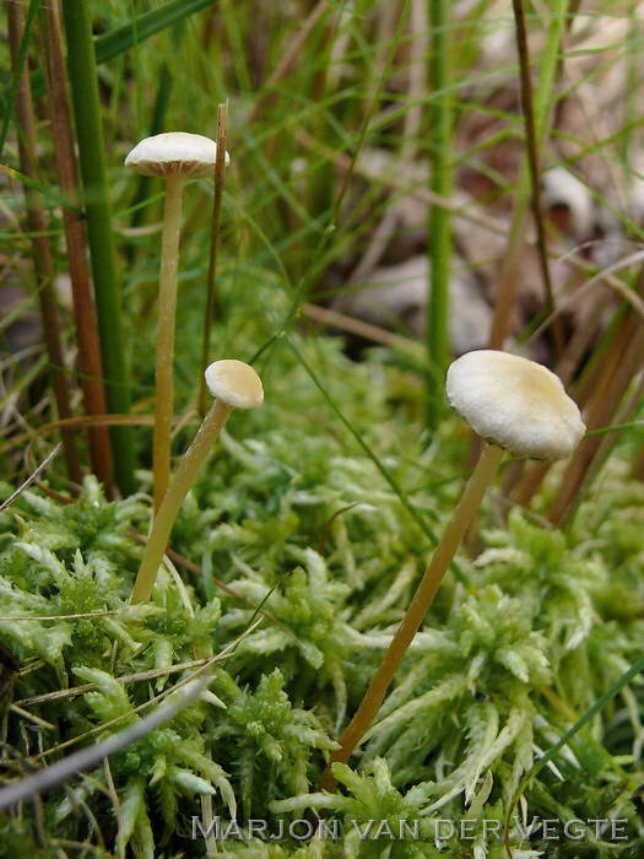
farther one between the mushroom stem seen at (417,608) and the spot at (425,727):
The spot at (425,727)
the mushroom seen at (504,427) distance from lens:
10 cm
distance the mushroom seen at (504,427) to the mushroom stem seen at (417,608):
3 cm
